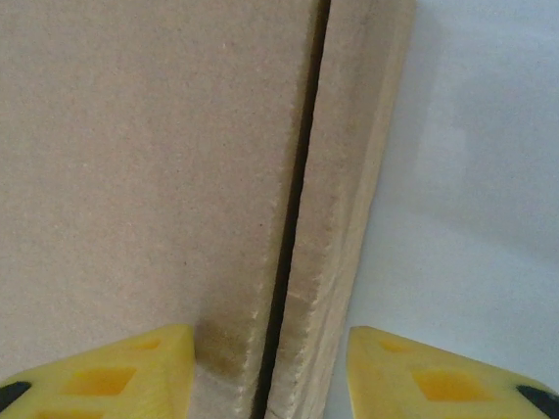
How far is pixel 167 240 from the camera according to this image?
0.10 meters

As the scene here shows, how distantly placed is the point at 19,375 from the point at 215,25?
7.6 centimetres

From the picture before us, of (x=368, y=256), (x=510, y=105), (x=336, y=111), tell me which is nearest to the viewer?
(x=336, y=111)

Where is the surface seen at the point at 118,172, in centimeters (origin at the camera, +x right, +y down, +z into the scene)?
(-4.4, -1.0, 10.2)

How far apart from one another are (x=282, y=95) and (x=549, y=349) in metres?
0.10

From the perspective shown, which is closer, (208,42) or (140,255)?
(208,42)

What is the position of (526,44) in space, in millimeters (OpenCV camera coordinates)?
(63, -42, 99)

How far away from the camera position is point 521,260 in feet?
0.36

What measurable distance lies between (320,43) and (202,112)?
0.098 ft

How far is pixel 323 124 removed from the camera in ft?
0.25

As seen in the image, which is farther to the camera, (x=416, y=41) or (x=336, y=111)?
(x=416, y=41)

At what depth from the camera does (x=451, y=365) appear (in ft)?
0.23

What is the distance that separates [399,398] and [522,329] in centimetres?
7.4

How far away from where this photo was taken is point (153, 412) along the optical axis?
0.06 metres

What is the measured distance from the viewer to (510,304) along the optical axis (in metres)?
0.11

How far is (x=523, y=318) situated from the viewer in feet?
0.37

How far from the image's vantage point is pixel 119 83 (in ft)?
0.32

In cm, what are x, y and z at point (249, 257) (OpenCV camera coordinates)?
(-0.7, 1.1, 8.7)

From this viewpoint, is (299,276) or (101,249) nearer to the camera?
(299,276)

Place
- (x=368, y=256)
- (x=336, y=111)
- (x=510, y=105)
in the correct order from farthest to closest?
(x=368, y=256) → (x=510, y=105) → (x=336, y=111)

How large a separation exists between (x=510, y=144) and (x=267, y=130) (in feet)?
0.23

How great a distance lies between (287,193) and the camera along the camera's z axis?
81 millimetres

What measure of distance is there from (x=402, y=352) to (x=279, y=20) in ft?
0.23
